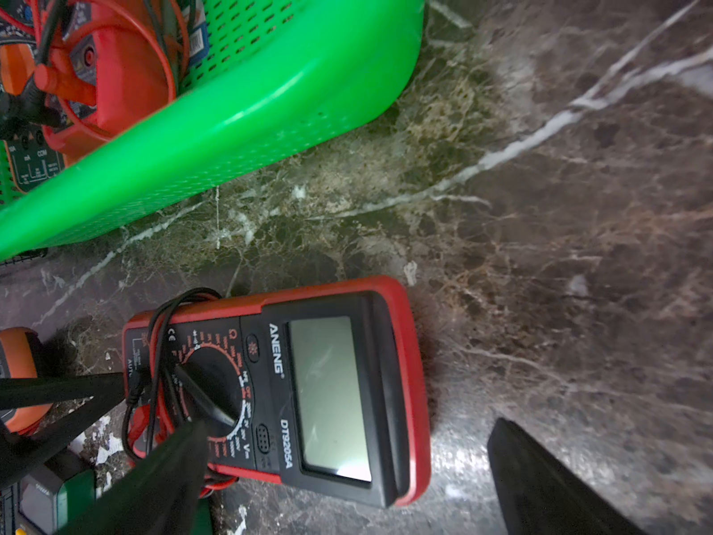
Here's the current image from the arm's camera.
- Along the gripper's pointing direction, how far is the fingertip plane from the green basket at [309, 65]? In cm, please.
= 0.8
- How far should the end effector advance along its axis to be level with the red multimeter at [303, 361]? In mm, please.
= 34
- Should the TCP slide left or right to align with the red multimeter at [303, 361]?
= left
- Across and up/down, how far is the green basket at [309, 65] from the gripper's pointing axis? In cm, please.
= 0.8 to the left / 9.5 up
